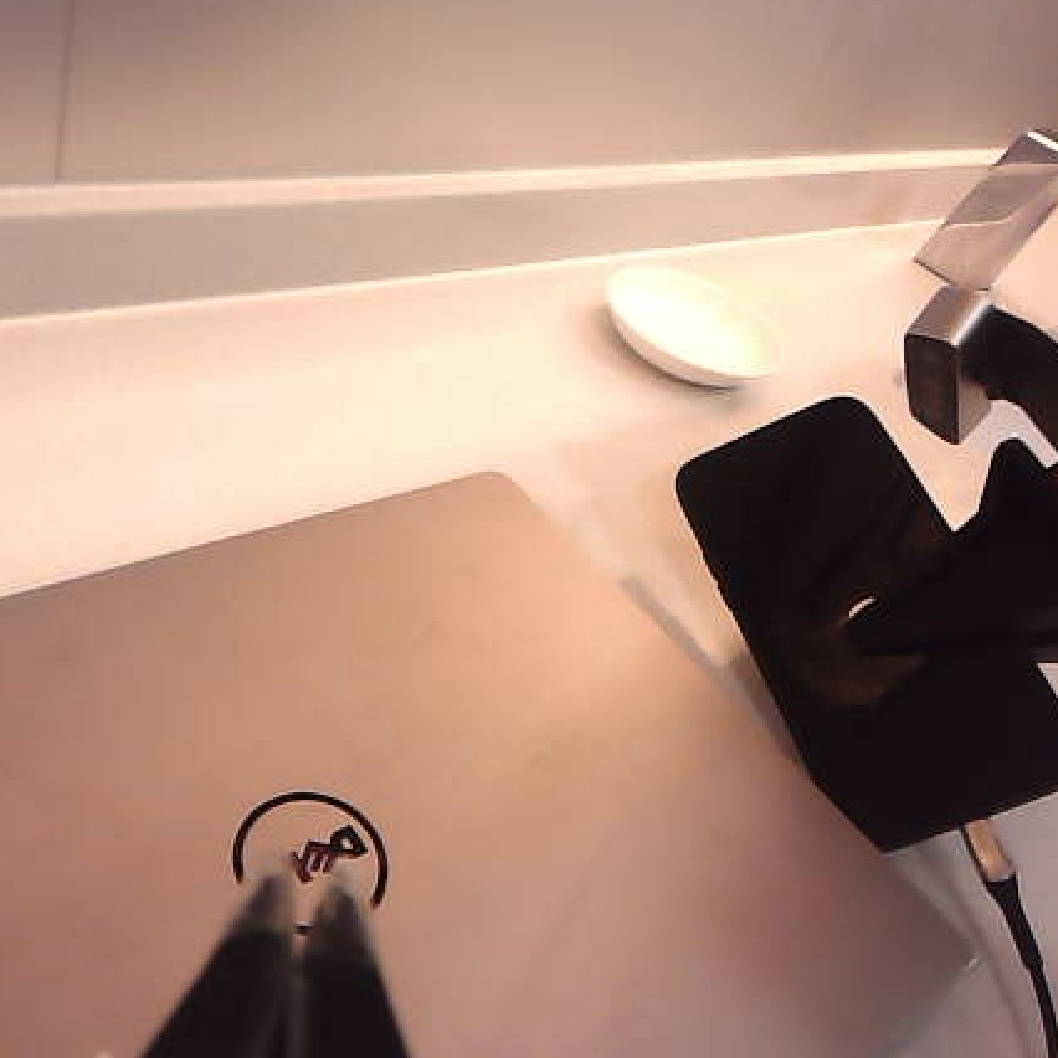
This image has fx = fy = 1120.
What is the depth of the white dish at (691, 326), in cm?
60.6
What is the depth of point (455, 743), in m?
0.333
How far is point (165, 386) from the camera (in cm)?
46.9
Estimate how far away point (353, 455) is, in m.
0.467
